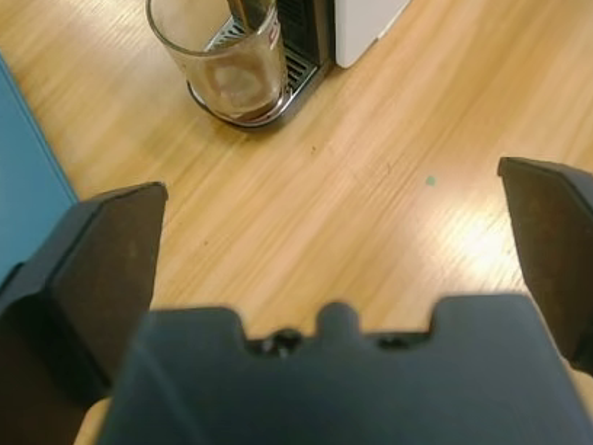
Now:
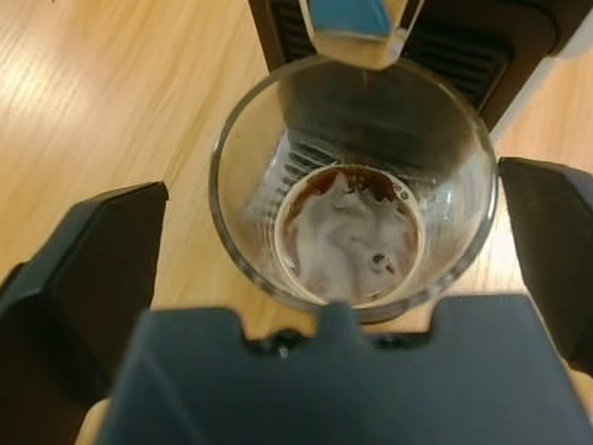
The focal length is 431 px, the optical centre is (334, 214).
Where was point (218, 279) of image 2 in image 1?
[172, 96]
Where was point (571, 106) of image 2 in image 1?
[422, 54]
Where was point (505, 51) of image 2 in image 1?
out of view
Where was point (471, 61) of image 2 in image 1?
out of view
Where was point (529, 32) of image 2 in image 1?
out of view
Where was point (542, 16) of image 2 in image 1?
out of view
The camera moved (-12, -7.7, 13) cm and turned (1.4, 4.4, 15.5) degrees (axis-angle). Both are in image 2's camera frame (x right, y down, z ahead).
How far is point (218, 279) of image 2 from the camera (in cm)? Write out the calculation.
Match in image 1: (172, 96)
Lens distortion: small
Corrected for the turn = (172, 96) rotated by (-1.4, -4.4, -15.5) degrees = (109, 157)
Shift in y = 157 - 279 = -122 px
Pixels from centre = 157 - 214 = -57 px
Depth = (focal length * move down - pixels from centre * move ahead) / shift = (431 * (-7.7) - (-57) * 13) / (-122) = (-3318.7 - (-741)) / (-122) = -2577.7 / (-122) = 21.1 cm
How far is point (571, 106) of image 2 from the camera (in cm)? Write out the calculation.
Match in image 1: (422, 54)
Lens distortion: small
Corrected for the turn = (422, 54) rotated by (-1.4, -4.4, -15.5) degrees = (344, 54)
Shift in x = 344 - 571 = -227 px
Pixels from centre = 344 - 334 = 10 px
Depth = (focal length * move right - pixels from centre * move ahead) / shift = (431 * (-12) - 10 * 13) / (-227) = (-5172 - 130) / (-227) = -5302 / (-227) = 23.4 cm
